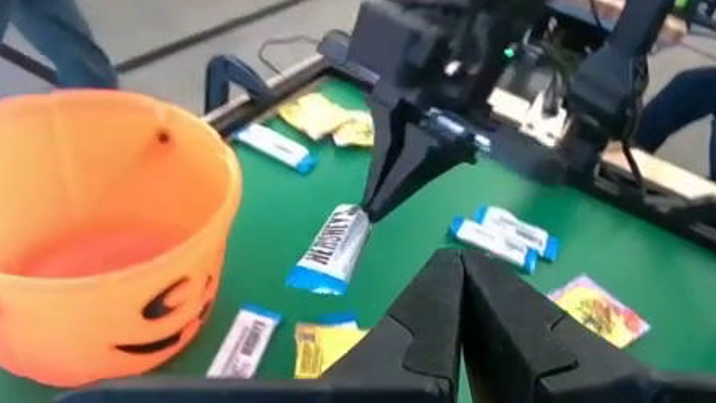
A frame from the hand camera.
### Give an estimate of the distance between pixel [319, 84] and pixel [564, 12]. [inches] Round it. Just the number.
41

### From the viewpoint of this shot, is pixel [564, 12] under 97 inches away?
Yes

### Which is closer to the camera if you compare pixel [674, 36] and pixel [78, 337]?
pixel [78, 337]

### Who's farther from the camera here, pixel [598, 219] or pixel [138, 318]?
pixel [598, 219]

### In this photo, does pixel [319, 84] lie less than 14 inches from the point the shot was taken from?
No

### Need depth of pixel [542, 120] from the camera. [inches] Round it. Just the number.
29

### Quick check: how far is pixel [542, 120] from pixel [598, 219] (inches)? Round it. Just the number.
7

